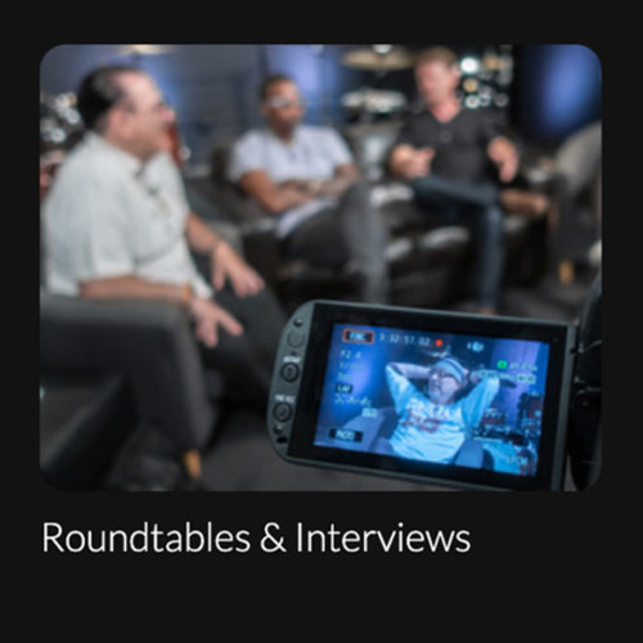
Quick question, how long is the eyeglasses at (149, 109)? 14 centimeters
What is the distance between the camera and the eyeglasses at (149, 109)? 238 centimeters
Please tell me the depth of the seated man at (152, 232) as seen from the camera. 235 centimeters
